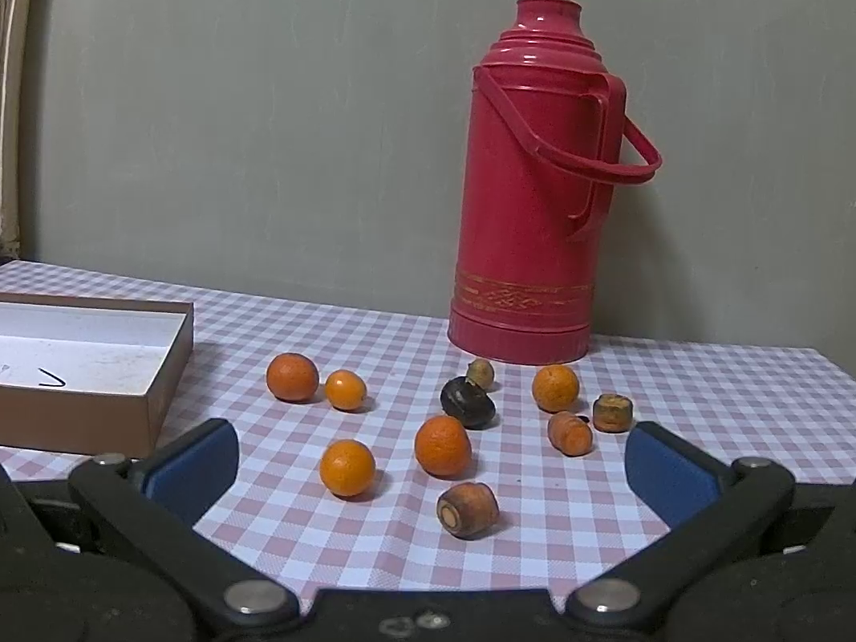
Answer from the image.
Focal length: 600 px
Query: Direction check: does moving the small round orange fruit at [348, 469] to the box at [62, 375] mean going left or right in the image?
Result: left
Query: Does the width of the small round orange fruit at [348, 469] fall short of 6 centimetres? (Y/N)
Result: Y
